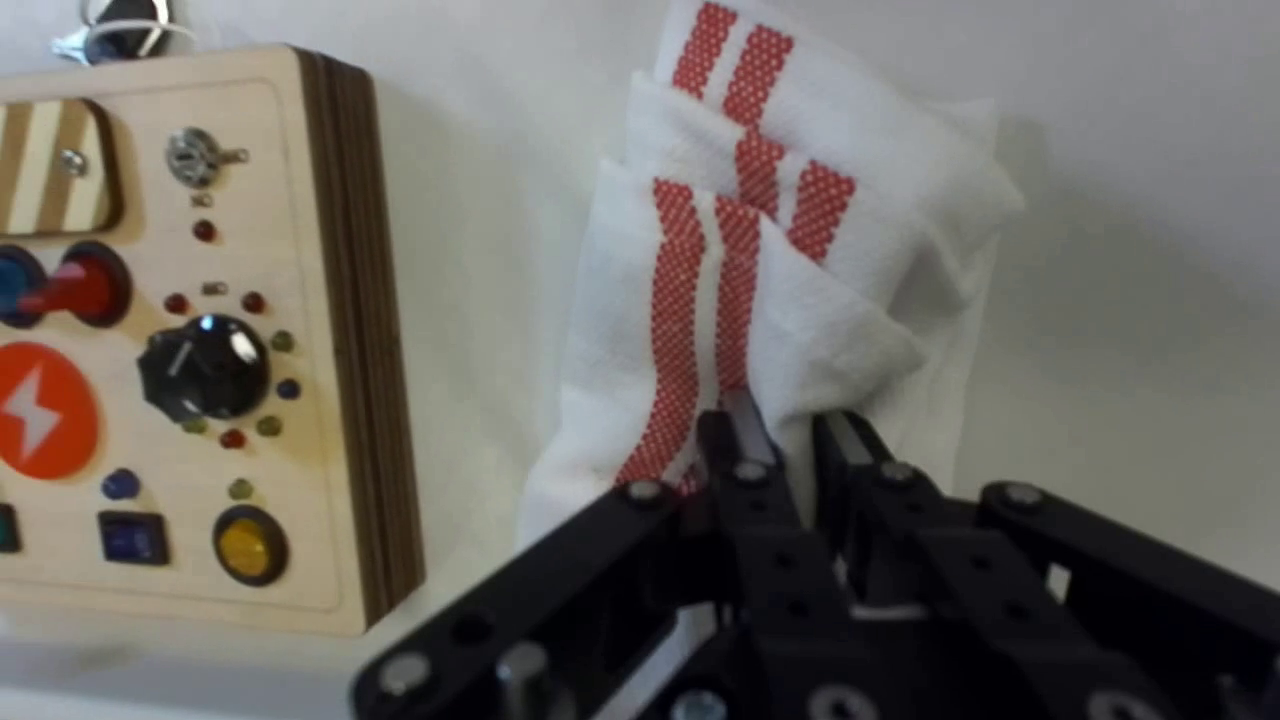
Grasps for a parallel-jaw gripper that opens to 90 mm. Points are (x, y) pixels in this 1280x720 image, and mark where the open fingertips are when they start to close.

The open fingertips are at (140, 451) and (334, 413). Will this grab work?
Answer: No

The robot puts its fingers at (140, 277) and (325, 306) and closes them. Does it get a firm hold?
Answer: No

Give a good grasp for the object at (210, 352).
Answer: [[183, 286], [243, 455]]

